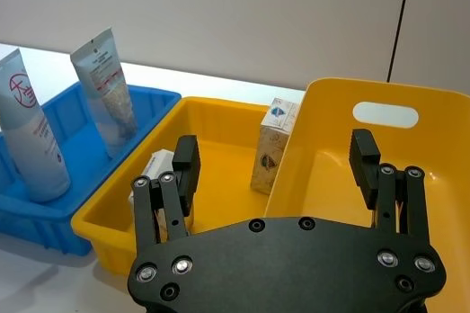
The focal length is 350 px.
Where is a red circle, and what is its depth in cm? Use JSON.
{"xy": [22, 90], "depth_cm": 36.4}
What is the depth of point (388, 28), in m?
0.56
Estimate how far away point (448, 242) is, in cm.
38.2
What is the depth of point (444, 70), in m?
0.57
